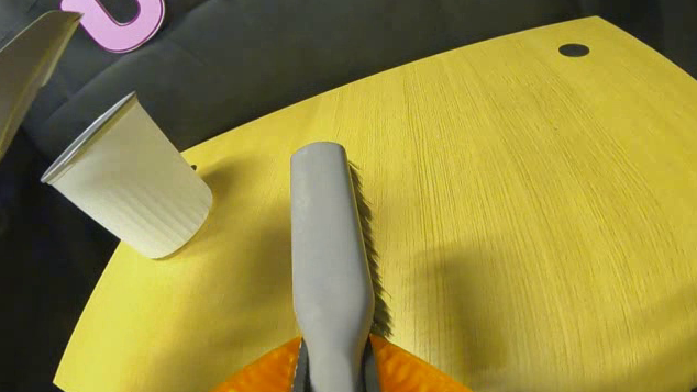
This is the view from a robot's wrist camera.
Input: How far are the point at <429, 270> and the point at <238, 178> from each other (centimetres)? Just the number.
Output: 46.2
Input: I need to know which is nearer the camera, the point at <238, 178> or the point at <533, 180>.
Output: point at <533, 180>
Input: Checking: how far is the point at <461, 298> from my camera right now (centimetres)? Just the number.
Output: 29.2
Input: Depth reading at the point at <181, 66> (centimetres)? Just the number.
Output: 79.2
Input: What's the straight distance from the point at <191, 116> over to the point at <181, 66> (centimetres)? Just the number.
Output: 17.3
Input: Can you tell me whether the point at <429, 270> or the point at <223, 271> is closer to the camera?
Output: point at <429, 270>
Input: Tell me the distance from the camera to the point at <191, 116>. Measure in centimetres. Just the number.
Output: 90.4
